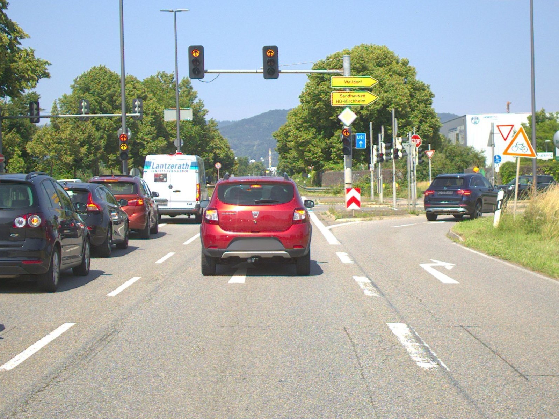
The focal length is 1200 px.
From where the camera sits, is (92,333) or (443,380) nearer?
(443,380)

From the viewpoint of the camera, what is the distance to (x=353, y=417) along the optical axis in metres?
7.68

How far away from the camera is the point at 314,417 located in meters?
7.69

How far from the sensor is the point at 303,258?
18.6 m

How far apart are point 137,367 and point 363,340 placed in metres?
2.47

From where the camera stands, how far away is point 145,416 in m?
7.75

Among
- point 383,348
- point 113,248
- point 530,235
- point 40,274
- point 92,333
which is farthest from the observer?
point 530,235

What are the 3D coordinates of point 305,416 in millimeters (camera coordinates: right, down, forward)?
(171, 1330, 7728)

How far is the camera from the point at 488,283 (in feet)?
57.0

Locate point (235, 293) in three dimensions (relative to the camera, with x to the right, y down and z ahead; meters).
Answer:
(-0.58, 1.10, 15.72)

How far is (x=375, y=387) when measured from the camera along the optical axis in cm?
888

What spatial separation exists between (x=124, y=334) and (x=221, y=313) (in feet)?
6.36

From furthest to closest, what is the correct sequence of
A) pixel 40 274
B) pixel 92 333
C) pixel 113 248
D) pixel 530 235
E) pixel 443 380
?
pixel 530 235 > pixel 113 248 > pixel 40 274 > pixel 92 333 > pixel 443 380

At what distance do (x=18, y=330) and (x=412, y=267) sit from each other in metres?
9.67

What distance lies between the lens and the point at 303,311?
13.8 meters

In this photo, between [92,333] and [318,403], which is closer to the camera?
[318,403]

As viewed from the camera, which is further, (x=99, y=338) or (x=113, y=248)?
(x=113, y=248)

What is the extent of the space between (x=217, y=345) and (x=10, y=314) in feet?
11.6

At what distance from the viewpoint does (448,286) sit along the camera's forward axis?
1689 centimetres

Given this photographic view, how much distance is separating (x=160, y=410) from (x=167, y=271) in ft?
37.7

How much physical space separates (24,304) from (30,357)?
171 inches

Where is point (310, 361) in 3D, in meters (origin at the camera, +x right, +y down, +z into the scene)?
(0.25, 1.26, 9.99)

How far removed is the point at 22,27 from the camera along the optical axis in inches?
2838
